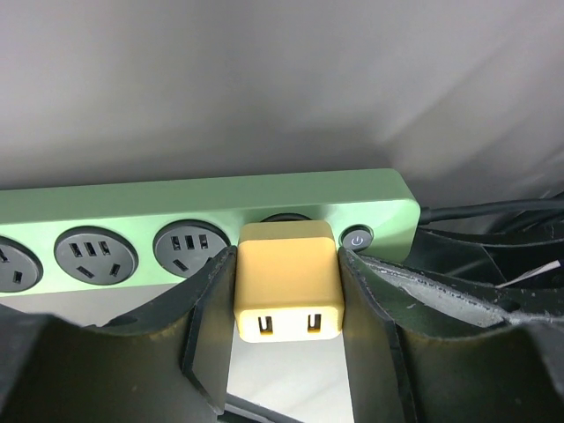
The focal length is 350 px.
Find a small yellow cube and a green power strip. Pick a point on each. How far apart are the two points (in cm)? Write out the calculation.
Small yellow cube: at (285, 286), depth ~ 12.6 cm
Green power strip: at (176, 208), depth ~ 15.8 cm
Gap across the image ~ 5.8 cm
Depth gap = 15.8 - 12.6 = 3.2 cm
Straight-line distance = sqrt(gap across the image**2 + depth gap**2) = sqrt(5.8**2 + 3.2**2) = 6.6 cm
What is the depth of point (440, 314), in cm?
8.0
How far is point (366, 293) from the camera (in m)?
0.09
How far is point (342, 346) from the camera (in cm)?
30.1
